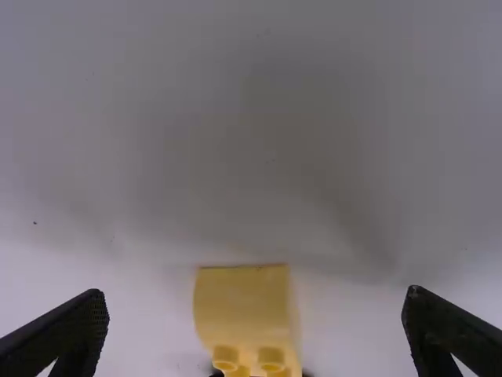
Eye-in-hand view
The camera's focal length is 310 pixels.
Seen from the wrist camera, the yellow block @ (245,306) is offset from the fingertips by 0.1 inches left.
